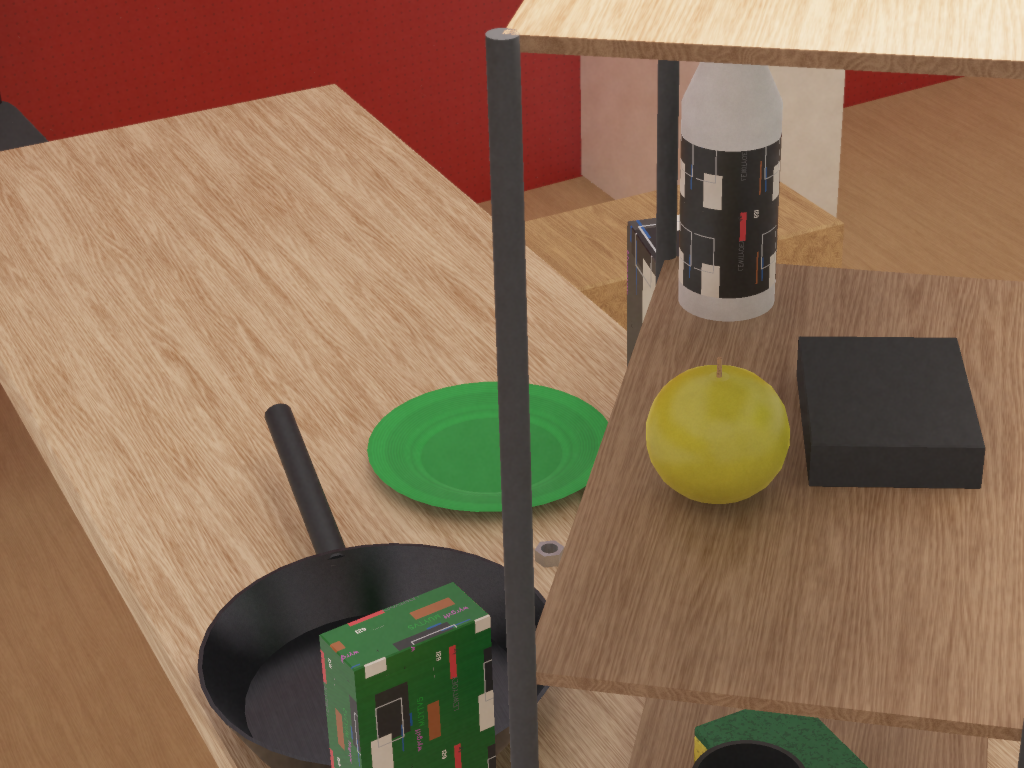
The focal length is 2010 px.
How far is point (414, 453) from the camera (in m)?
1.60
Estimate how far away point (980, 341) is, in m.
1.13
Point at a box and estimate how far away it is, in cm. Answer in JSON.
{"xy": [888, 413], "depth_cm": 101.8}
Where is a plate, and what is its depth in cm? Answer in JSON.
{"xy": [463, 446], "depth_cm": 161.6}
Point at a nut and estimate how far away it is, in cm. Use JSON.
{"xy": [549, 553], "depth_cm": 147.2}
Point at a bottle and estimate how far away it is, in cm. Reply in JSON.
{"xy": [729, 191], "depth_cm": 112.1}
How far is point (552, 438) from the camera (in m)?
1.62
